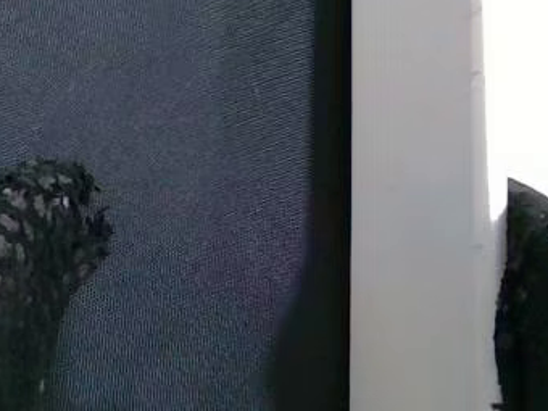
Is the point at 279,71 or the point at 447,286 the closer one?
the point at 447,286

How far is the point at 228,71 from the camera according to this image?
122 mm

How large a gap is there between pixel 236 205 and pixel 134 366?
0.108 ft

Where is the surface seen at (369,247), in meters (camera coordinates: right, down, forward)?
(0.015, 0.006, 0.106)

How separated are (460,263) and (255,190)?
44mm

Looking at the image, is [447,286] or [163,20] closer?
[447,286]

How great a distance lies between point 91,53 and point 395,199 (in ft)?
0.206

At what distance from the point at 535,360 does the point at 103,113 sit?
0.080 meters

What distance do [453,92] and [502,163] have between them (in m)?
0.011

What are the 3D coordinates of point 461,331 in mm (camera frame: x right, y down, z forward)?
(23, 15, 87)

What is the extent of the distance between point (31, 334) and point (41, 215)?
0.051ft

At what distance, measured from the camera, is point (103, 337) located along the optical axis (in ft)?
0.367

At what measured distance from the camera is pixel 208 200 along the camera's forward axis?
0.392 ft

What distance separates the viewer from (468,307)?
86mm

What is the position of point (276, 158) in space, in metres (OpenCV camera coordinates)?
(0.000, -0.009, 0.121)

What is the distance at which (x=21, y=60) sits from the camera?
0.117 metres

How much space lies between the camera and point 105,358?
0.367ft

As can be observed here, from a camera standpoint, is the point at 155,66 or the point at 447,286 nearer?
the point at 447,286

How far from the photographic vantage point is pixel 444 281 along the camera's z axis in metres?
0.089

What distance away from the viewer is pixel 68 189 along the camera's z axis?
9.1 cm

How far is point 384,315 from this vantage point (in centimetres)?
10.1
